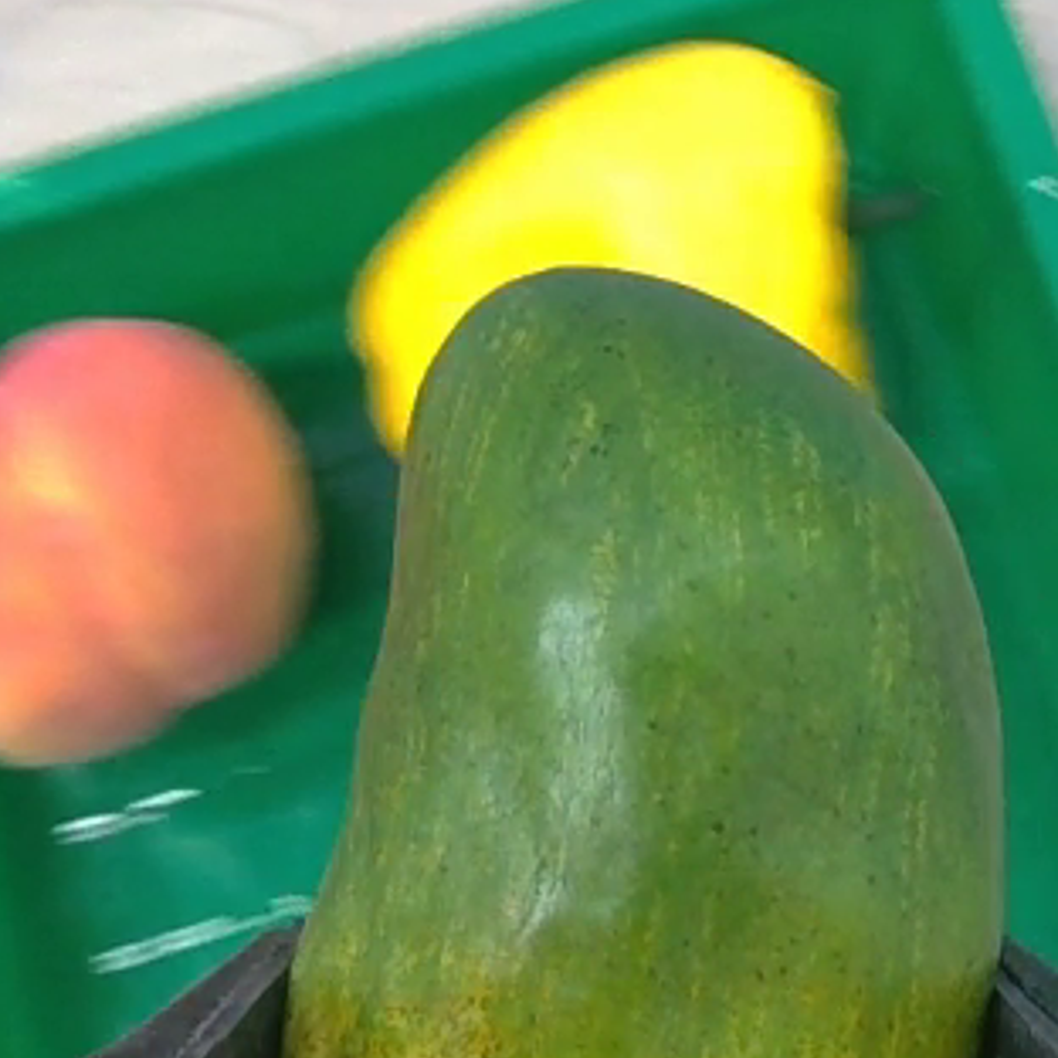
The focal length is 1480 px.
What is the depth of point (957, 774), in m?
0.120
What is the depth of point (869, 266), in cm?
30.5
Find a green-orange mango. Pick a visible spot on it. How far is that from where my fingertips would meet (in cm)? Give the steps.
Where the fingertips would meet: pixel (638, 990), depth ≈ 14.8 cm
Green-orange mango: pixel (652, 879), depth ≈ 10.6 cm
Ahead = object depth - fingertip depth = 10.6 - 14.8 = -4.2 cm
Right of the fingertips ≈ 0.2 cm
Down from the fingertips ≈ -1.5 cm
Total distance = √(ahead² + right² + down²) = √((-4.2)² + 0.2² + (-1.5)²) = 4.5 cm
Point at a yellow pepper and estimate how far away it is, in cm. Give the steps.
Pixel: (652, 184)
Edges: (364, 271), (841, 205)
Span in the image = √((841 - 364)² + (271 - 205)²) = 482 px
Physical span ≈ 8.3 cm
Depth = focal length · physical span / span in the image = 1480 · 8.3 / 482 = 25.5 cm
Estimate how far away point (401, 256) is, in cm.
25.1
